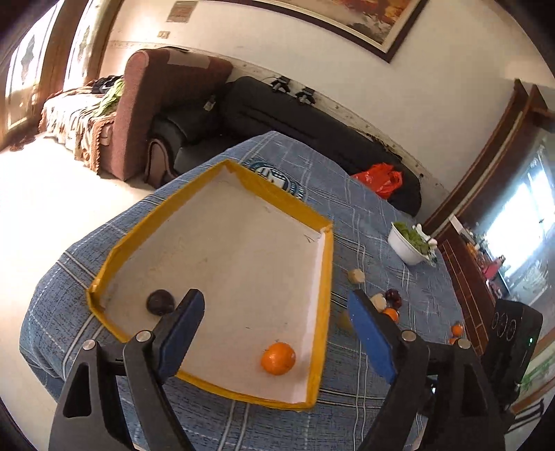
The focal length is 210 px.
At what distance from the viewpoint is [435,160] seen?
4.948 ft

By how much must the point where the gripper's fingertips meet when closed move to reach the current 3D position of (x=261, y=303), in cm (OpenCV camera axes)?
(-1.8, 5.1, 12.2)

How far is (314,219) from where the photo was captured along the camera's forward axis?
1.289 ft

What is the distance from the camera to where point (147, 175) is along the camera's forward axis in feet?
4.22

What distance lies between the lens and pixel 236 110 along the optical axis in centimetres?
140.9

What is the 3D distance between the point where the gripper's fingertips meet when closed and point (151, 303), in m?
0.13

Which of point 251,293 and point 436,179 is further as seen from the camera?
point 436,179

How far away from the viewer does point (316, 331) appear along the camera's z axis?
23.7 cm

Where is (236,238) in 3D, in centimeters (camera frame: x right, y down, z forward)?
(-5.8, 0.8, 30.6)

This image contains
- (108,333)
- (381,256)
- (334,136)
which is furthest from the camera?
(334,136)

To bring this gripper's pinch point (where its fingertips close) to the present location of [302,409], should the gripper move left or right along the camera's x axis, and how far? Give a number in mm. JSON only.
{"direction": "right", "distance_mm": 24}

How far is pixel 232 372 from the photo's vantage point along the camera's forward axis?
0.573 ft

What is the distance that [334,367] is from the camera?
22.9cm

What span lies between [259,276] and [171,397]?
188 mm

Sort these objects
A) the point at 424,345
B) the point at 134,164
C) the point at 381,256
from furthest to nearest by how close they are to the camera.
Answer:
1. the point at 134,164
2. the point at 381,256
3. the point at 424,345

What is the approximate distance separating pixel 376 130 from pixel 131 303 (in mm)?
1941

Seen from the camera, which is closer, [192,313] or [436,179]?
[192,313]

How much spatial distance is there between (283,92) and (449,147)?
5.272ft

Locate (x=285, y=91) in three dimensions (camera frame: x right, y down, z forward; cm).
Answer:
(7.7, -117.0, 148.2)

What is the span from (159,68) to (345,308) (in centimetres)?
136.5

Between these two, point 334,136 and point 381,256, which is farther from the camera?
point 334,136

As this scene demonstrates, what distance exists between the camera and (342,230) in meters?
0.46

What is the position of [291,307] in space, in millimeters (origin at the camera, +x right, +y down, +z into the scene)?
(20, 97, 268)

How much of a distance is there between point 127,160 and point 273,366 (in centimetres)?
147.8

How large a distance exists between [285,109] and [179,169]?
0.88 meters

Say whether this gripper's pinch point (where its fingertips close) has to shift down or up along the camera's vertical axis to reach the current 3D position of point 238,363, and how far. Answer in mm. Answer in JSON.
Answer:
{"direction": "down", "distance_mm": 96}

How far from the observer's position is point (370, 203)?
700mm
